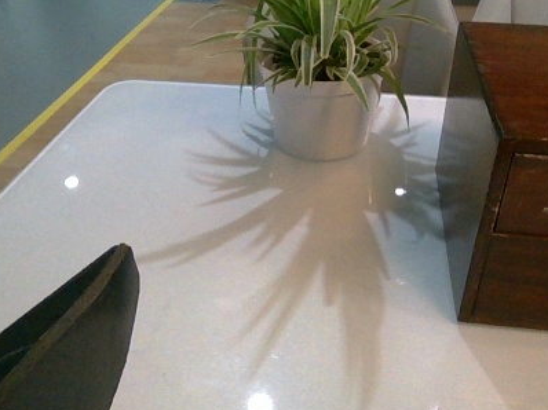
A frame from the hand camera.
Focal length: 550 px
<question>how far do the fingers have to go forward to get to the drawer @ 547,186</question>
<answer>approximately 27.2 cm</answer>
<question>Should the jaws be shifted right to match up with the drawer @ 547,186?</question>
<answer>yes</answer>
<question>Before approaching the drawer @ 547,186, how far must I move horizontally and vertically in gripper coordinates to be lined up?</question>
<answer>right: 18.1 cm and down: 16.6 cm</answer>
